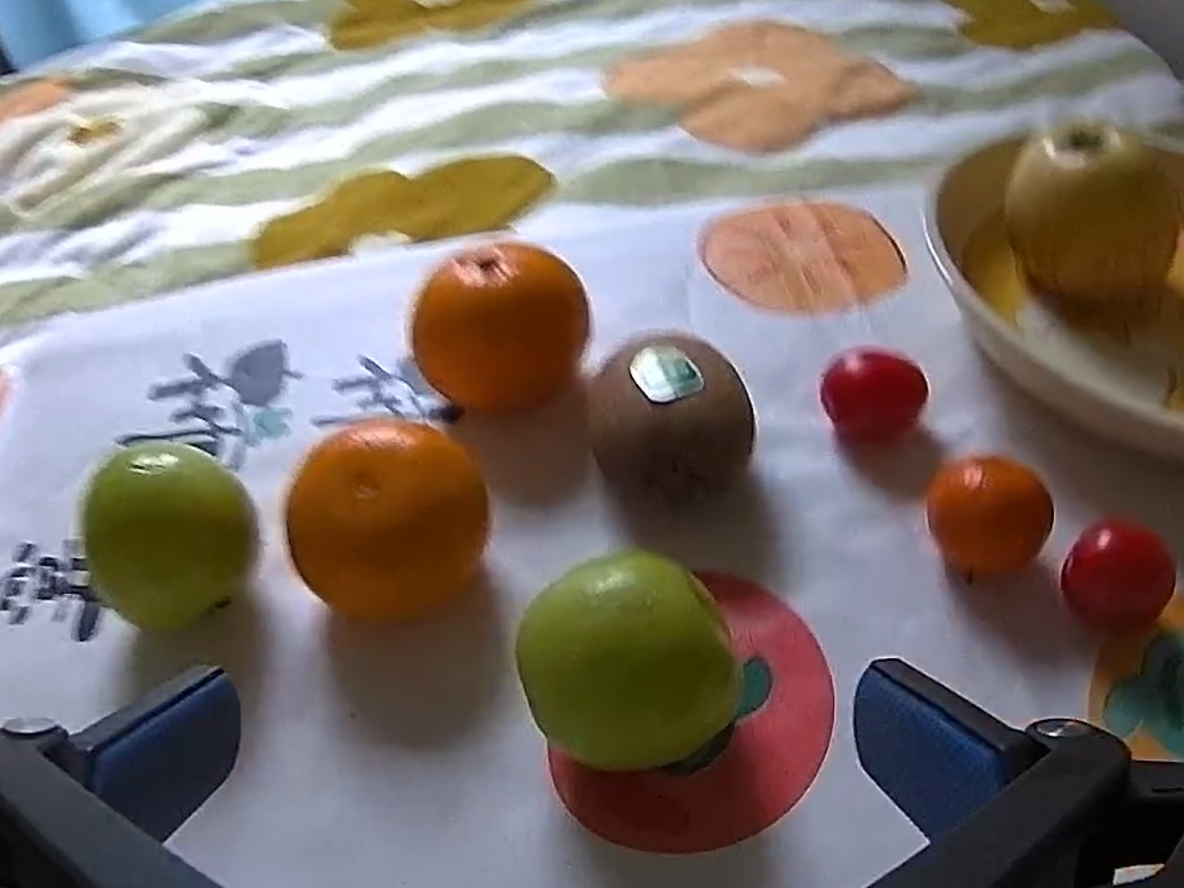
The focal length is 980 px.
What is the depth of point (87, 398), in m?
0.368
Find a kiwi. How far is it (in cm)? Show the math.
Pixel: (672, 421)
Edge pixels: (589, 418), (754, 418)
Apparent span = 754 − 589 = 165 px
True span ≈ 4.9 cm
Distance = focal length × true span / apparent span = 980 × 4.9 / 165 = 29.1 cm
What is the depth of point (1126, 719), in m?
0.225
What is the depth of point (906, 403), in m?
0.297
